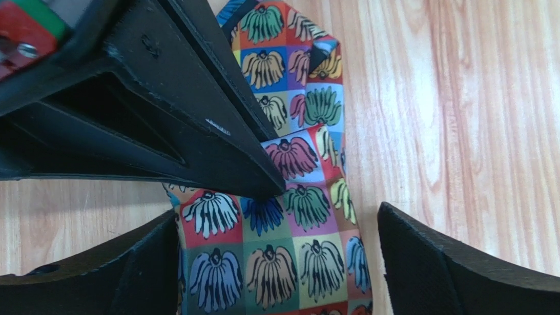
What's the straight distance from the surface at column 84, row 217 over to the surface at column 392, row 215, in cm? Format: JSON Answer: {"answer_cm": 14.2}
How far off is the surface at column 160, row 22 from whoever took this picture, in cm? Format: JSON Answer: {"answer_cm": 7.8}
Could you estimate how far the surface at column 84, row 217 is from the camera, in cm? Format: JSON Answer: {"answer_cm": 16.0}
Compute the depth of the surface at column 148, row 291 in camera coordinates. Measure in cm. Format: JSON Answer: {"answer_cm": 9.4}
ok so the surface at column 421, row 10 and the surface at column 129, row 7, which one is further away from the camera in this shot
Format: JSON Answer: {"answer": "surface at column 421, row 10"}
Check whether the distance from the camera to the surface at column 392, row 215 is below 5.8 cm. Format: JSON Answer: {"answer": false}
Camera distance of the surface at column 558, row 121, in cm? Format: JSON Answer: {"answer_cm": 15.7}
